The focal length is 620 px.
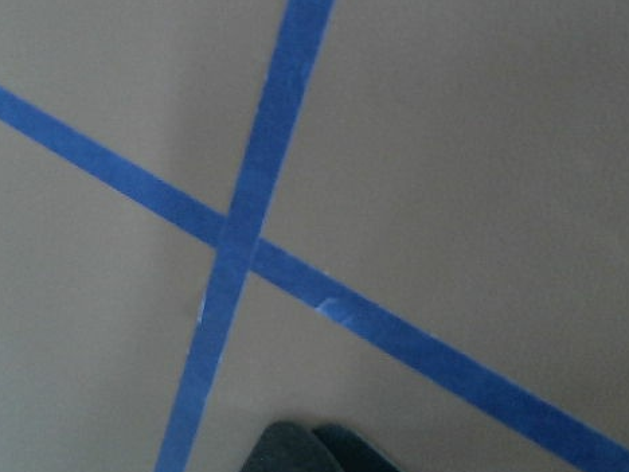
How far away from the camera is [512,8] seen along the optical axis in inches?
4.45

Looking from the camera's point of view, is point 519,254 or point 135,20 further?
point 135,20

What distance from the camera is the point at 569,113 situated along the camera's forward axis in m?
0.11

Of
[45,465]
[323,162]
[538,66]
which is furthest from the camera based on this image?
[45,465]

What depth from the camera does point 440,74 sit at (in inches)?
4.80

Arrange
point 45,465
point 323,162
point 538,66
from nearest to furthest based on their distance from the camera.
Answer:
point 538,66 → point 323,162 → point 45,465

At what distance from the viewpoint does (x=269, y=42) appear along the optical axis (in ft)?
0.45

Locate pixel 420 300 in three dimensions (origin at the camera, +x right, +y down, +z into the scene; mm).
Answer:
(23, 14, 138)

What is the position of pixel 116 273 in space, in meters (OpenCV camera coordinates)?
(-0.058, 0.011, 0.178)

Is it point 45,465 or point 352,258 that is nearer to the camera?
point 352,258

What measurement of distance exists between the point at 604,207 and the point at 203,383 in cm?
11.5

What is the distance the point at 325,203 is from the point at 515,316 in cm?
4.7

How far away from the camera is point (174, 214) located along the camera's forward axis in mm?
162

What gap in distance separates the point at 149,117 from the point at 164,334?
0.204 feet

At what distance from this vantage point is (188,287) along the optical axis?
167 millimetres

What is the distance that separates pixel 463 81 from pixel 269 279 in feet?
0.22

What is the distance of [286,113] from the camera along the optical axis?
139 mm

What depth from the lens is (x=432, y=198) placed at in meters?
0.13

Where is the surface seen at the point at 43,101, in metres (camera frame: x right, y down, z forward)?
(-0.076, -0.038, 0.170)

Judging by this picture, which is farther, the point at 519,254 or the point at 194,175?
the point at 194,175

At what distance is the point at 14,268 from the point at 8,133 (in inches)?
1.79

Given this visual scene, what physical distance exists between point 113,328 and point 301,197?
0.08 m

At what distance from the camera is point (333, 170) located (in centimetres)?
13.8
